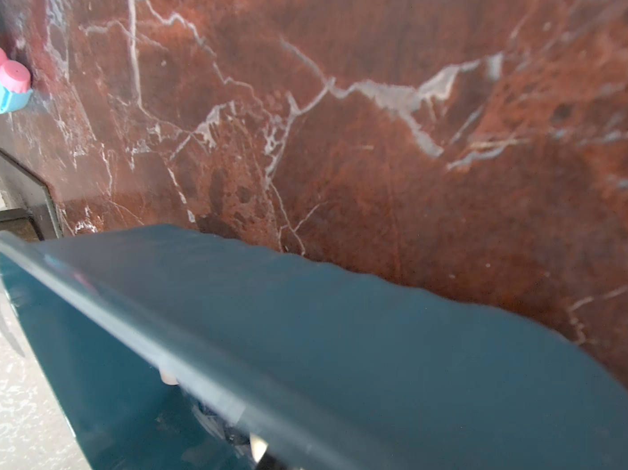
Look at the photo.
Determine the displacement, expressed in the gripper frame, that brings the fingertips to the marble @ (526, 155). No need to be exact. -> Right by 4 cm, up by 8 cm, forward by 1 cm
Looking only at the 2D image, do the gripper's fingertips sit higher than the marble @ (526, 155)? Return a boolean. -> False
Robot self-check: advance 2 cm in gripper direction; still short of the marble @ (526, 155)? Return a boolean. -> False
